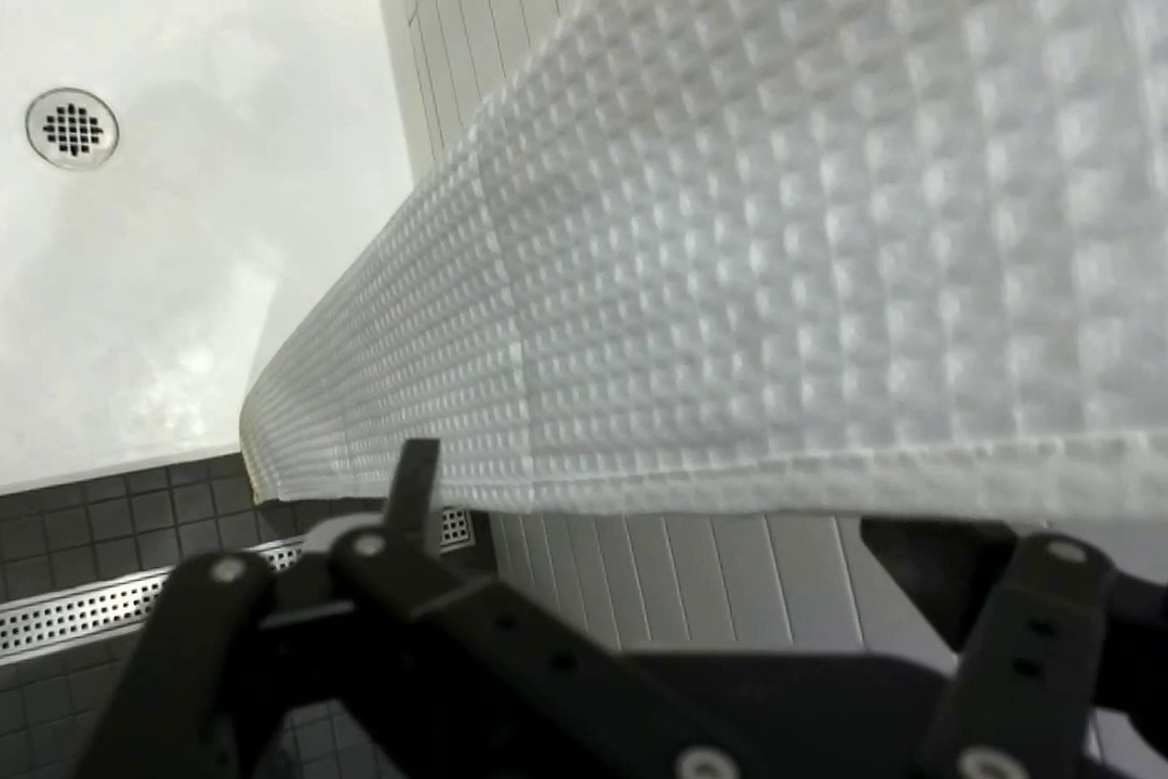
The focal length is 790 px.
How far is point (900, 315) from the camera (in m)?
0.128
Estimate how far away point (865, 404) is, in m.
0.133
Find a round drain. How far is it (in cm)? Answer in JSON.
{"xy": [69, 122], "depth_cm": 113.9}
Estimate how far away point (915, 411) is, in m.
0.124
